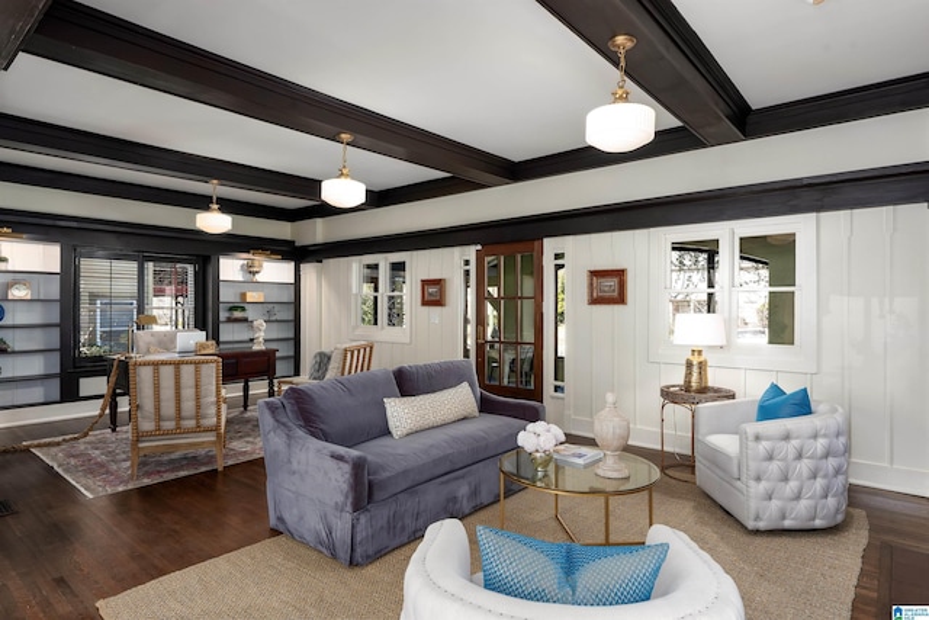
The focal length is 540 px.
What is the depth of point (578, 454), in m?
3.031
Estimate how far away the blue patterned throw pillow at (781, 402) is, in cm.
325.8
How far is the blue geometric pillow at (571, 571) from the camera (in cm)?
112.8
